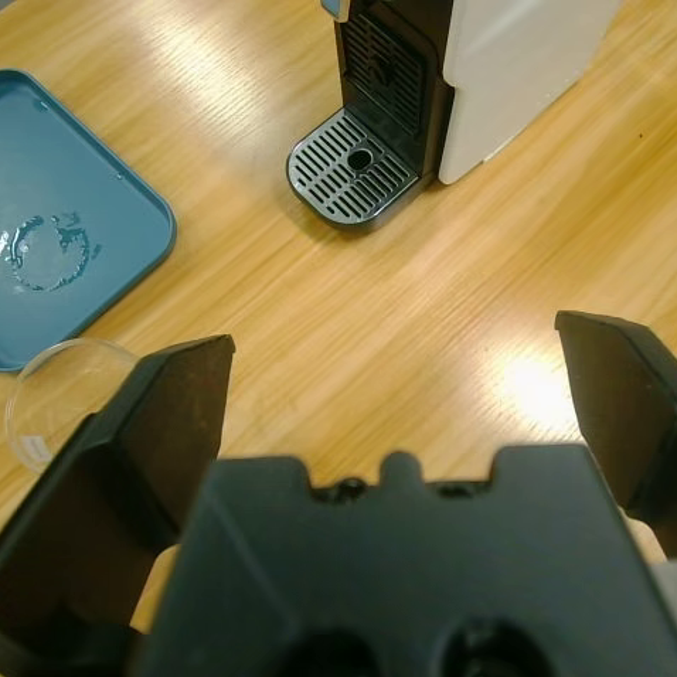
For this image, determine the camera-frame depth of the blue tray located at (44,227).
approximately 0.317 metres
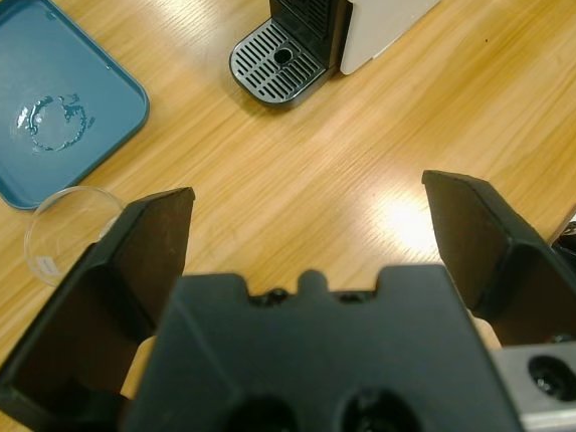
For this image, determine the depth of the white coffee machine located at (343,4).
approximately 0.232 metres
